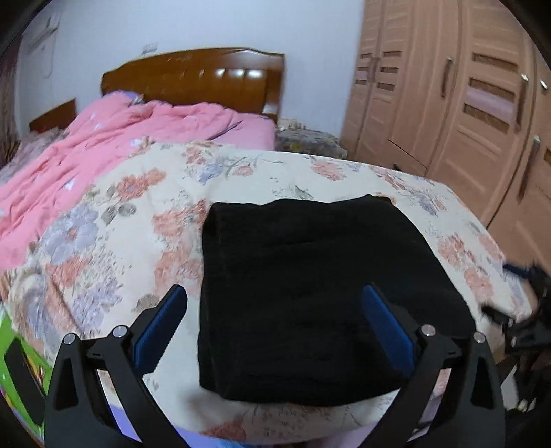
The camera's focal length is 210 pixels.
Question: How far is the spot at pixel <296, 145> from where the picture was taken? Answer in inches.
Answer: 57.0 in.

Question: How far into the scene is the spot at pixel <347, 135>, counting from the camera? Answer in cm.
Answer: 158.2 cm.

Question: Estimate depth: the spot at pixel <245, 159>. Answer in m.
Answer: 0.493 m.

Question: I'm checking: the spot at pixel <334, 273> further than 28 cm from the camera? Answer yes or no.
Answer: No.

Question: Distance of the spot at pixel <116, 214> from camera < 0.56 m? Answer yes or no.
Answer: Yes.

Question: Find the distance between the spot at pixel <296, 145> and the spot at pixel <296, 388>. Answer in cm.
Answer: 151.0 cm.

